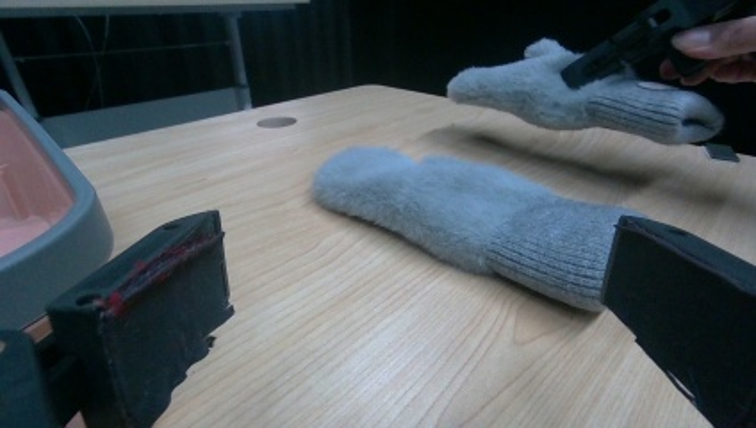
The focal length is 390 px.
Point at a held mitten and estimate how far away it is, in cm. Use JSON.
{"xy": [578, 95], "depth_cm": 30.9}
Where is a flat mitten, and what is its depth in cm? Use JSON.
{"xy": [464, 209], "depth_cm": 22.5}
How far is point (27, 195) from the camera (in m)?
0.262
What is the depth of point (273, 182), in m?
0.331
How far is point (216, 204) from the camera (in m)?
0.297
